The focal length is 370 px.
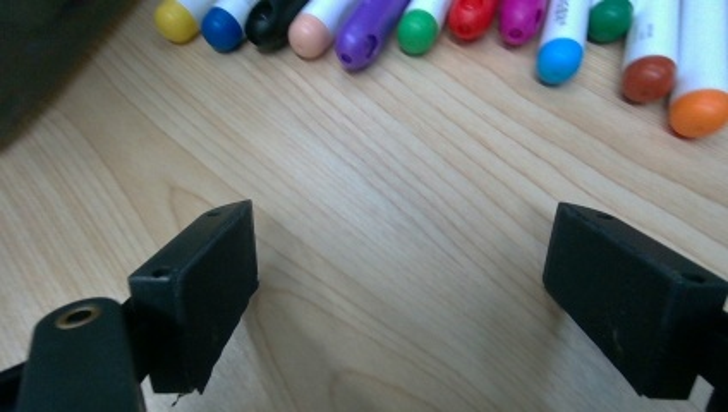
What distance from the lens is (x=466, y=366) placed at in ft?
0.304

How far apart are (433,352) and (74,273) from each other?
102mm

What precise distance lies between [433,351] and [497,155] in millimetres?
66

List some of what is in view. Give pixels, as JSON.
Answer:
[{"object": "markers", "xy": [473, 16]}]

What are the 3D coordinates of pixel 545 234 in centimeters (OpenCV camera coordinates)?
(5.3, 0.8, 10.9)

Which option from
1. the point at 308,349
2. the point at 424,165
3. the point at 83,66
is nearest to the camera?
the point at 308,349

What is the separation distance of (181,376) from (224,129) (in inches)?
3.50

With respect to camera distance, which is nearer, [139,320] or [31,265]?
[139,320]

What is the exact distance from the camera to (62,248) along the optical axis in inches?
4.32

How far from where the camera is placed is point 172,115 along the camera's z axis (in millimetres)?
133

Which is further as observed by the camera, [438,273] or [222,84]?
[222,84]

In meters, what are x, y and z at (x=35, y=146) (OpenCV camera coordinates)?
(-0.113, -0.020, 0.128)

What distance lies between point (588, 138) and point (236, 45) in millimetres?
134

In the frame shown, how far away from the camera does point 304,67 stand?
0.143 metres

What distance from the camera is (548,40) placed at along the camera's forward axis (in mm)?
131

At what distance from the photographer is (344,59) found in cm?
13.4

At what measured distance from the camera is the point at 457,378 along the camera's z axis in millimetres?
91

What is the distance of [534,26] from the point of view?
138 mm
